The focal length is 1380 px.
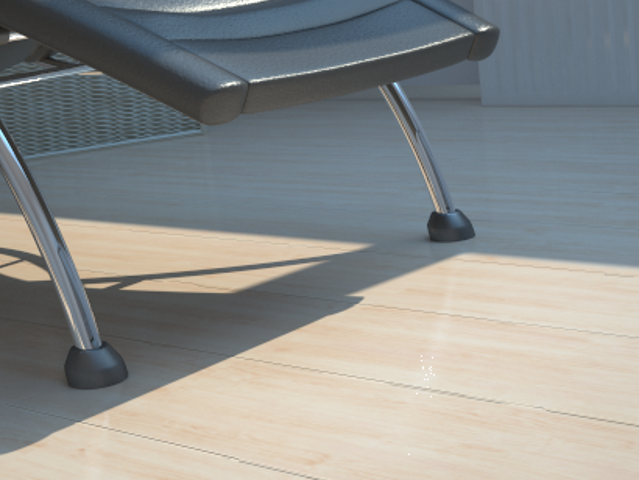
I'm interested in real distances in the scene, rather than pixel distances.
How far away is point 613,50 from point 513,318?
1.85m

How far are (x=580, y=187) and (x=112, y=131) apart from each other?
5.10 ft

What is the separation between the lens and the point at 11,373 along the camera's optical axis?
175 cm

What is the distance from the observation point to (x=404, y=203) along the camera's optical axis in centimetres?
256

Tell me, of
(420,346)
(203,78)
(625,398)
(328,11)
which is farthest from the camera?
(328,11)

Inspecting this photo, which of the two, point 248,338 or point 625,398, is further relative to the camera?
point 248,338

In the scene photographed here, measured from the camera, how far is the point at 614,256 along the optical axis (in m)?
2.02

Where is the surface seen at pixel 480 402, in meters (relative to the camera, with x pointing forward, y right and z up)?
(1.48, 0.17, -0.17)

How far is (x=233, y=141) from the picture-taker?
358 cm

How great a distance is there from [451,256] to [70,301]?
677mm

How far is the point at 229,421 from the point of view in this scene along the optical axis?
1497mm

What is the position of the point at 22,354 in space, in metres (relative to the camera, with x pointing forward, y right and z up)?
(1.83, -0.39, -0.15)

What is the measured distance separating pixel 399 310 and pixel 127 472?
1.89ft

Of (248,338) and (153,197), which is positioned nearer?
(248,338)

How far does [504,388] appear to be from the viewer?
1512 millimetres

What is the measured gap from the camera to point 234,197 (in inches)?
110

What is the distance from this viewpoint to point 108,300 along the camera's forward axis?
2070 millimetres

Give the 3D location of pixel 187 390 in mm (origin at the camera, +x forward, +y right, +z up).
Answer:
(1614, -154, -175)

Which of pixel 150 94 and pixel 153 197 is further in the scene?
pixel 153 197

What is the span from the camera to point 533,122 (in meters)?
3.36

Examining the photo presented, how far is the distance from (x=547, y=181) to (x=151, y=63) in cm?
120

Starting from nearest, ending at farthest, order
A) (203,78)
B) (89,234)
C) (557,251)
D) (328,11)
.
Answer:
(203,78) → (328,11) → (557,251) → (89,234)

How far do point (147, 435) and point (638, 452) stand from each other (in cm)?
51
